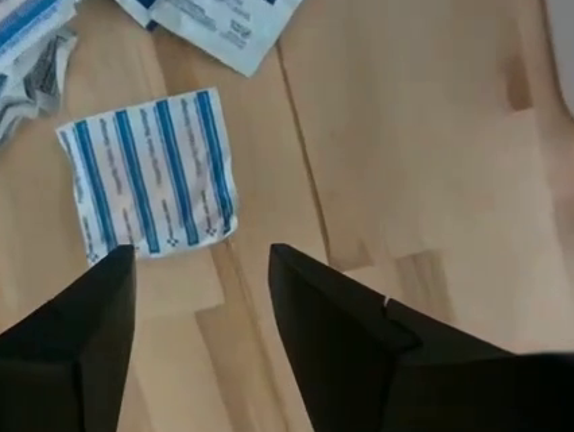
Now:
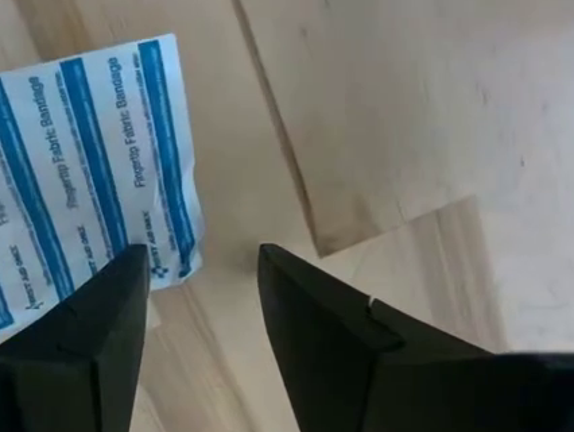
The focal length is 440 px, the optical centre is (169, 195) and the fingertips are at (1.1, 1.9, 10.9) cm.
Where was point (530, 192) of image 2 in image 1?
[477, 252]
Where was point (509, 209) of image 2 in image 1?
[463, 262]
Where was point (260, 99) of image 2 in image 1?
[303, 169]
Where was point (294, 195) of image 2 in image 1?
[318, 230]
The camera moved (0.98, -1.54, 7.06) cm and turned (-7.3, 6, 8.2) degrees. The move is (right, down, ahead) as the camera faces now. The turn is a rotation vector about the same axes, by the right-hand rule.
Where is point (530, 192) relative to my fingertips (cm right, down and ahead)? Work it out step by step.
In image 1: (477, 252)
Lens distortion: small
With the camera's turn undone = (477, 252) rotated by (7.3, -6, -8.2) degrees = (413, 156)
Parallax in x = 413 - 530 = -117 px
Pixels from centre = 413 - 169 = 244 px
Depth = (focal length * move right - pixels from centre * move ahead) / parallax = (440 * 0.98 - 244 * 7.06) / (-117) = (431.2 - 1722.64) / (-117) = -1291.44 / (-117) = 11.0 cm
Right of the camera ≈ 9.2 cm
Down from the camera ≈ -0.1 cm
Offset = (right, down, depth) - fingertips = (9.2, -0.1, 11.0) - (1.1, 1.9, 10.9) = (8.1, -2.0, 0.1) cm
Would closing now pinch that exact spot? no
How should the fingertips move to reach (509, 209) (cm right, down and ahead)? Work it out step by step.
In image 1: (463, 262)
Lens distortion: small
With the camera's turn undone = (463, 262) rotated by (7.3, -6, -8.2) degrees = (401, 167)
Parallax in x = 401 - 509 = -108 px
Pixels from centre = 401 - 169 = 232 px
Depth = (focal length * move right - pixels from centre * move ahead) / parallax = (440 * 0.98 - 232 * 7.06) / (-108) = (431.2 - 1637.92) / (-108) = -1206.72 / (-108) = 11.2 cm
Right of the camera ≈ 8.8 cm
Down from the camera ≈ 0.4 cm
Offset = (right, down, depth) - fingertips = (8.8, 0.4, 11.2) - (1.1, 1.9, 10.9) = (7.7, -1.5, 0.3) cm
Would closing now pinch that exact spot? no
